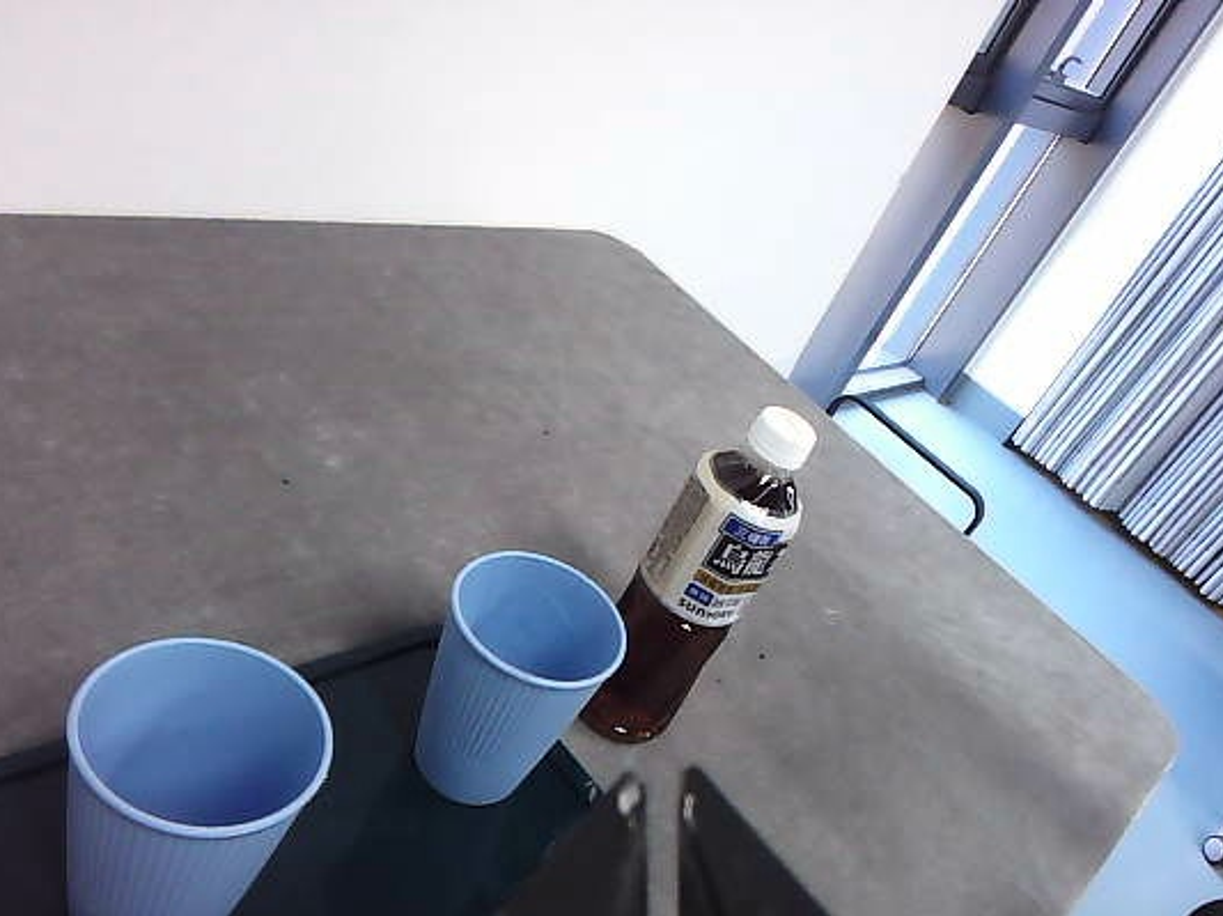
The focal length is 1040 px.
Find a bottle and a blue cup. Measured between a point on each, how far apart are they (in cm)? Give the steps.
Bottle: at (730, 522), depth ≈ 49.4 cm
Blue cup: at (533, 632), depth ≈ 51.4 cm
Offset across the image ≈ 11.0 cm
Depth offset = 51.4 - 49.4 = 2.0 cm
Total distance = √(offset across the image² + depth offset²) = √(11.0² + 2.0²) = 11.2 cm
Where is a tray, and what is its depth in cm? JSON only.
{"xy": [388, 871], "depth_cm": 46.6}
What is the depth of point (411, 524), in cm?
65.2
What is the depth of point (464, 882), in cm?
47.8
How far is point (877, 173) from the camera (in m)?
1.497
